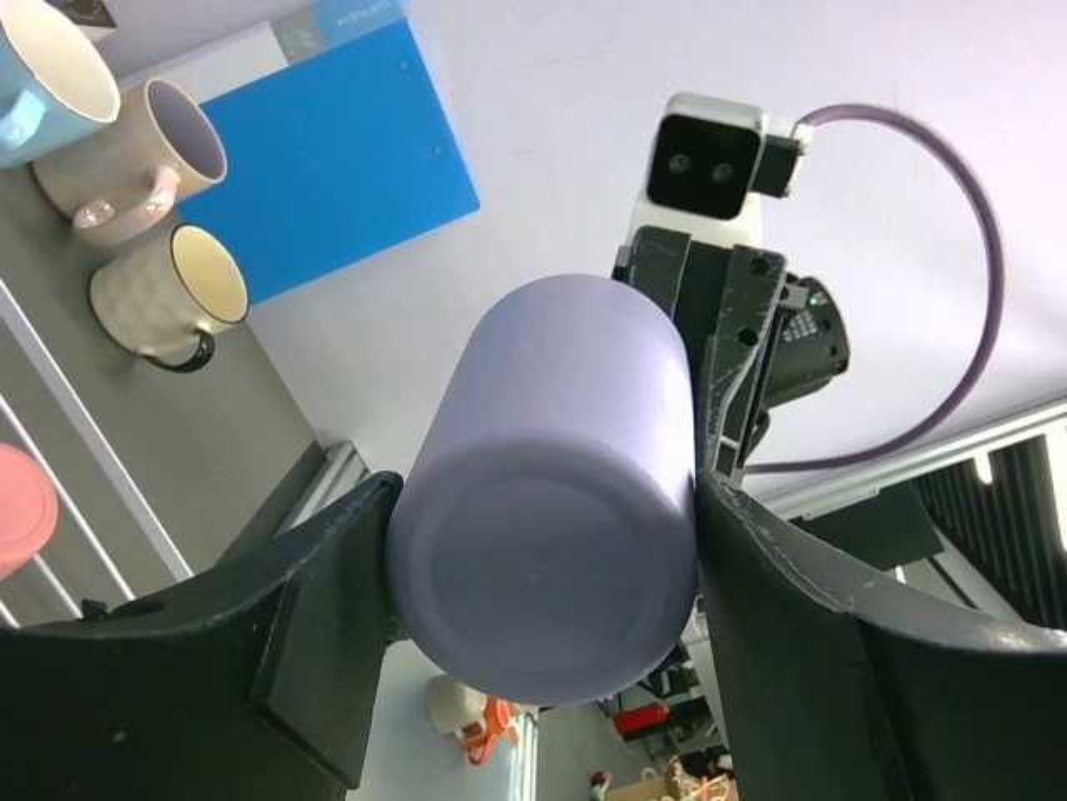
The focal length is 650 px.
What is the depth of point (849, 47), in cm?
68.0
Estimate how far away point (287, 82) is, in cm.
64.7
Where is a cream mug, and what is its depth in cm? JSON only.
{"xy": [120, 179], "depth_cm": 49.8}
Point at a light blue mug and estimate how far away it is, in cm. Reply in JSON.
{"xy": [60, 95], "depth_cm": 41.7}
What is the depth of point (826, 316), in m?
0.330
